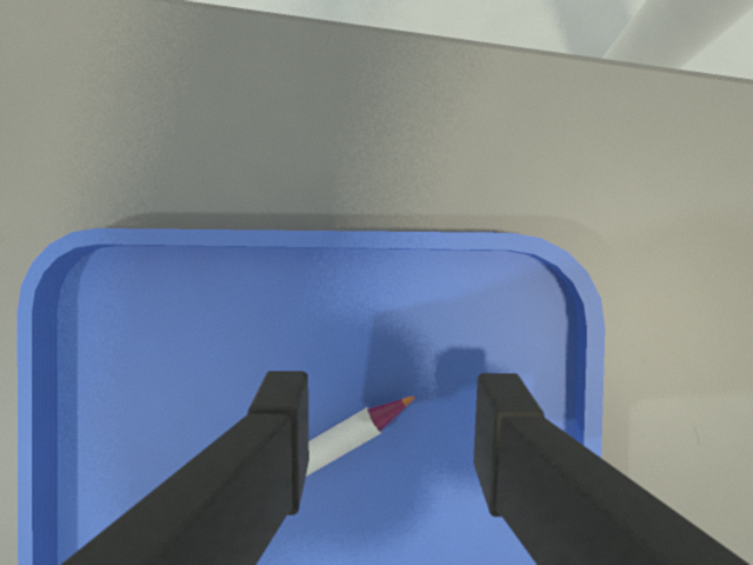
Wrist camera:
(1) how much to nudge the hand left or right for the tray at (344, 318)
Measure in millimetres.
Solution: Left 12 millimetres.
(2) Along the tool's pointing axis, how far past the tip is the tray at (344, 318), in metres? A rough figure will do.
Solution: ~0.03 metres.
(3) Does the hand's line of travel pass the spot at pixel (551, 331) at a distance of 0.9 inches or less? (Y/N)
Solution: N.
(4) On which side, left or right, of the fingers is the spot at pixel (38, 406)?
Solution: Left.
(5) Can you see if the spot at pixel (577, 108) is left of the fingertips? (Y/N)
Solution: N.
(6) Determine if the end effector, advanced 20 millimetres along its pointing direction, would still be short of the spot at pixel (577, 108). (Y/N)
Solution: Y.
